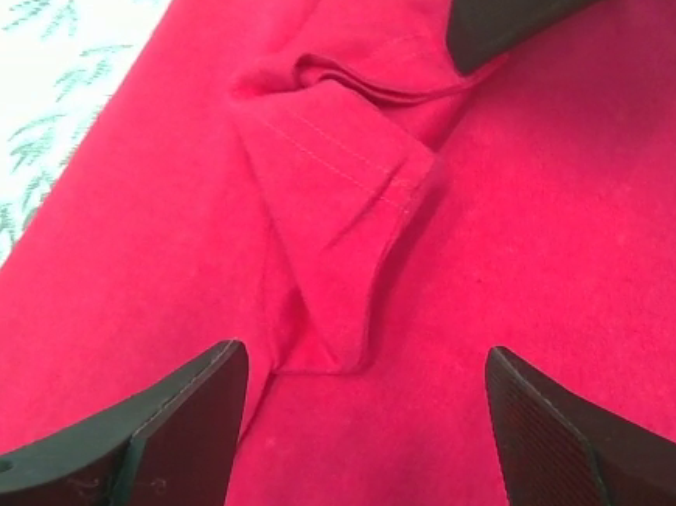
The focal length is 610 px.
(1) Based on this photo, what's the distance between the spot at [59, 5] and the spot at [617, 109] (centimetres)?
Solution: approximately 21.5 centimetres
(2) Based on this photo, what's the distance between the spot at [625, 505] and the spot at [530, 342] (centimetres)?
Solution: approximately 13.4 centimetres
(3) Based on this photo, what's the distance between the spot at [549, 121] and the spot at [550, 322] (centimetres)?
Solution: approximately 6.7 centimetres
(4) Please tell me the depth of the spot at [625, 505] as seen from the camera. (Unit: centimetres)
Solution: approximately 6.4 centimetres
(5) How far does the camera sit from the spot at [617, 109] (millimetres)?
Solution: approximately 201 millimetres
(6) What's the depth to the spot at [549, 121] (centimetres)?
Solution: approximately 20.4 centimetres
